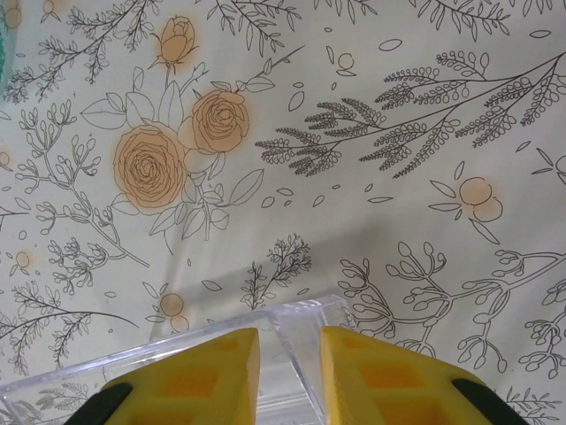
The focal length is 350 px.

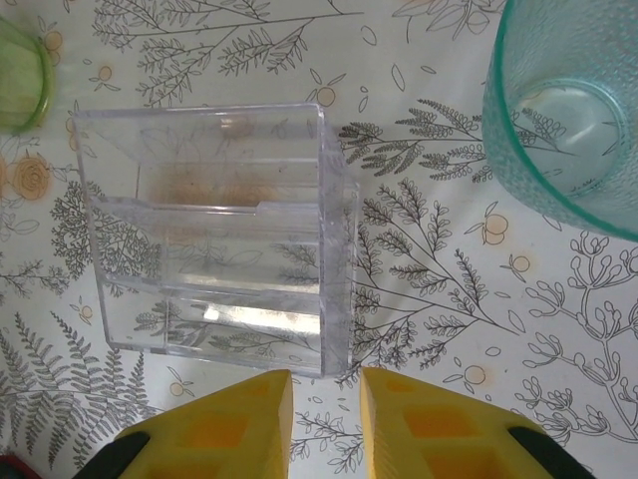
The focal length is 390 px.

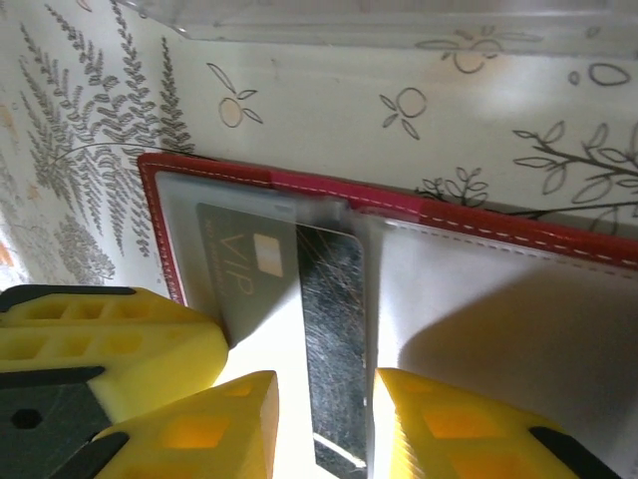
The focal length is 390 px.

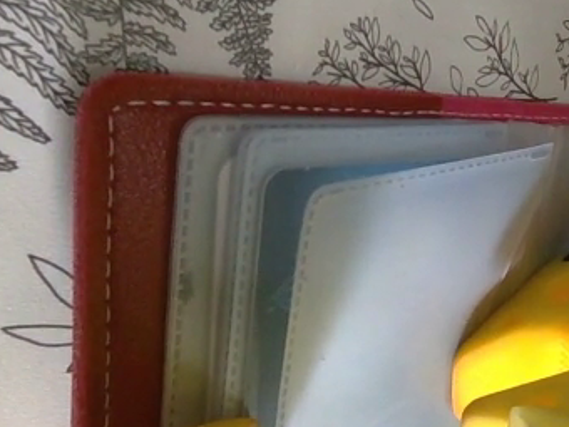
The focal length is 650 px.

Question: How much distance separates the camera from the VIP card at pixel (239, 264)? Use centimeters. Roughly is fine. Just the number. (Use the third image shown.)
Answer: 12

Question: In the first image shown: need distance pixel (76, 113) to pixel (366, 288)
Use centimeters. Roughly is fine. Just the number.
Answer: 16

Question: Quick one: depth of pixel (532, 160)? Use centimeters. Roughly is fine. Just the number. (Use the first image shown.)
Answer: 12

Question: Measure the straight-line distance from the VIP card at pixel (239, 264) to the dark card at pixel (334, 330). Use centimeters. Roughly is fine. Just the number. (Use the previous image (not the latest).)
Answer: 3

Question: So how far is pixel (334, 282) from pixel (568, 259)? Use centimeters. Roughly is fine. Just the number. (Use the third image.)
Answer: 5

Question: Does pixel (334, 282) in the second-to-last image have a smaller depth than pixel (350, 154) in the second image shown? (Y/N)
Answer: Y

